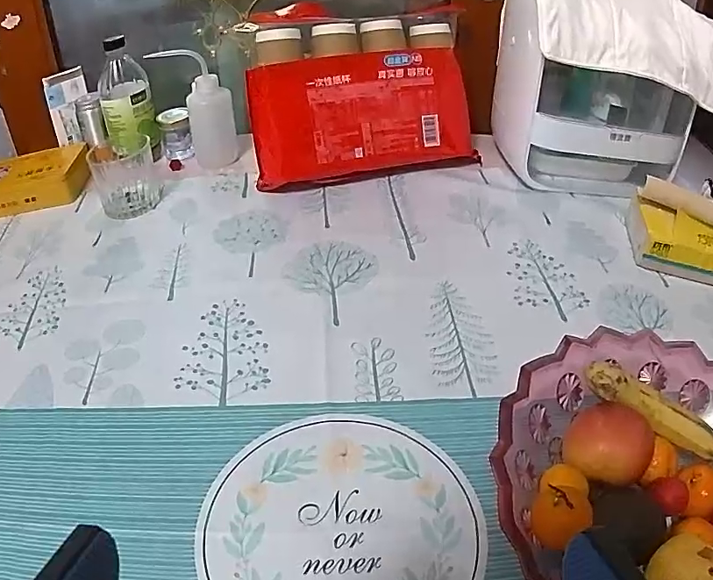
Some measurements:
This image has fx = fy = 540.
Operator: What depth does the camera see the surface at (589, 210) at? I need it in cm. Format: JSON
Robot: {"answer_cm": 65.9}
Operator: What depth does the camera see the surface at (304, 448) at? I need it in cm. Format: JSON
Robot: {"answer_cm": 39.3}
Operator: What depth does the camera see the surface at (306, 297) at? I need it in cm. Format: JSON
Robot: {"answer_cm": 51.8}
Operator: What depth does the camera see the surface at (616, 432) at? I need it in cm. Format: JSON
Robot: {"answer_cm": 32.6}
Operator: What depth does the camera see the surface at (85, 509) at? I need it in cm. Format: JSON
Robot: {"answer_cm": 34.4}
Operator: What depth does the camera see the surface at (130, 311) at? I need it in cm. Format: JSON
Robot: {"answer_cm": 50.5}
